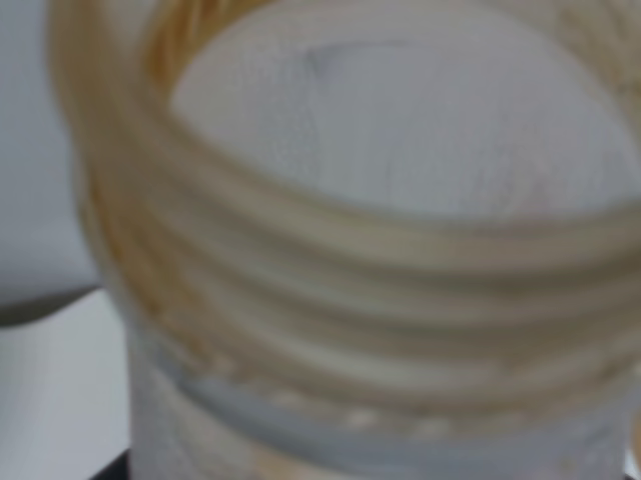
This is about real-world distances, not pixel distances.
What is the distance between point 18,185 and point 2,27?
0.088m

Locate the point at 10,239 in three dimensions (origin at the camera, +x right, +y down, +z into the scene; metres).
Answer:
(-0.128, 0.000, 0.252)

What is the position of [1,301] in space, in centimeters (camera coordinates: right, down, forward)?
(-12.5, 2.4, 23.9)

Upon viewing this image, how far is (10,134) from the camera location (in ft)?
0.898

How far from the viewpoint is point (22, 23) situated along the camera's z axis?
0.301 metres

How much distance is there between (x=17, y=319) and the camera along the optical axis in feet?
0.793

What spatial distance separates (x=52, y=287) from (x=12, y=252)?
0.068 feet

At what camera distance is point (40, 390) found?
0.236 m

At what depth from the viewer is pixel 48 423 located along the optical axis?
232mm

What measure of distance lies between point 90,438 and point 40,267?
72 mm

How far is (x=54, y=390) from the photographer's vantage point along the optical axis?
23.9 centimetres

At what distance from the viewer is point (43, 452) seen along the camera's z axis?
227mm

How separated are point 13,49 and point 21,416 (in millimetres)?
174

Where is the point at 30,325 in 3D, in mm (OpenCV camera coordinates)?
(-115, 34, 243)

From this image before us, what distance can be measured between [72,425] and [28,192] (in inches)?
4.01

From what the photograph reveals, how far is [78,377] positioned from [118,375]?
1.6cm

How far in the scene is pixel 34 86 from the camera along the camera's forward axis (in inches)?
11.51

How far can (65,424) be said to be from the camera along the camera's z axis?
23.6 centimetres
